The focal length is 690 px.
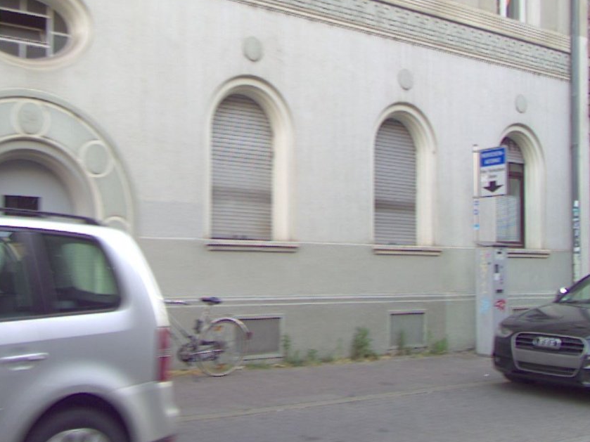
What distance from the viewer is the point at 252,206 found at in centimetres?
969

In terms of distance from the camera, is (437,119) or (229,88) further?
(437,119)

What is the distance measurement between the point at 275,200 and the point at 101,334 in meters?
6.25

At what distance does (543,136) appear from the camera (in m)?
13.7

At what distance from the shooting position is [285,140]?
980cm

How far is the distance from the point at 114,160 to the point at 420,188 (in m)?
5.51

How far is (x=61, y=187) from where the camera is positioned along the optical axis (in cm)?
784

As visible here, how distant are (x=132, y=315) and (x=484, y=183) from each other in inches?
344

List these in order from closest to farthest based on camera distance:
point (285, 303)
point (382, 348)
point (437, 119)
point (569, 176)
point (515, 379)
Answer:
point (515, 379), point (285, 303), point (382, 348), point (437, 119), point (569, 176)

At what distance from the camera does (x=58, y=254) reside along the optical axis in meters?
4.87

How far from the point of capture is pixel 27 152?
7525 millimetres

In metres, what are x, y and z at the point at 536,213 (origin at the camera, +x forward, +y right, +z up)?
(13.59, 4.28, 0.11)

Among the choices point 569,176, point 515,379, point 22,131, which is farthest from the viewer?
point 569,176

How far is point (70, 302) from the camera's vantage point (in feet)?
11.9

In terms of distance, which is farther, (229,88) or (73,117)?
(229,88)

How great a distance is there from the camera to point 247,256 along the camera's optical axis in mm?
9176

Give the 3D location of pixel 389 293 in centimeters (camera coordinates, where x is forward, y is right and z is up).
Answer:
(1086, 137, -106)

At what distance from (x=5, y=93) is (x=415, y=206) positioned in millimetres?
6841

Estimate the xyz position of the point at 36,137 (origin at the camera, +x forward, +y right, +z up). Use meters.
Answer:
(7.45, -2.90, 0.92)

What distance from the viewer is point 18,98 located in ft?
23.8

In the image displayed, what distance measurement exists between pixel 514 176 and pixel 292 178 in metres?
5.64

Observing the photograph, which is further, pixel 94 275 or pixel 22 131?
pixel 22 131

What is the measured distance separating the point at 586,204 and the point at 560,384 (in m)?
6.79
